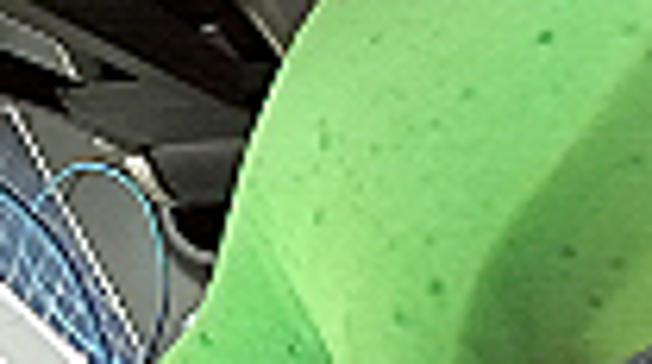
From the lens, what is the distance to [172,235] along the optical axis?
421 millimetres

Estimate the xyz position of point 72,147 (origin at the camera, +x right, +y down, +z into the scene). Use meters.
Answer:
(-0.234, -0.032, 0.489)

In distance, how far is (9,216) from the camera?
0.981 meters

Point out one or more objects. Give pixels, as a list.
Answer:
- sponge [517, 160]
- thin blue wire [166, 254]

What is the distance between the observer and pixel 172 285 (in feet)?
1.509

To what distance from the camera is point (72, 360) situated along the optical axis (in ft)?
3.196

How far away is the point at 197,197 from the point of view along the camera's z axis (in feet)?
1.192

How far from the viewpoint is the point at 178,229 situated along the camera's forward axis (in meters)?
0.423

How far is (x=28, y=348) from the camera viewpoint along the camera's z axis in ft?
3.109

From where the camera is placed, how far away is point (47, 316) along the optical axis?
100.7cm

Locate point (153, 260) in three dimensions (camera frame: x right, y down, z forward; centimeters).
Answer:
(-14.8, 6.7, 46.5)
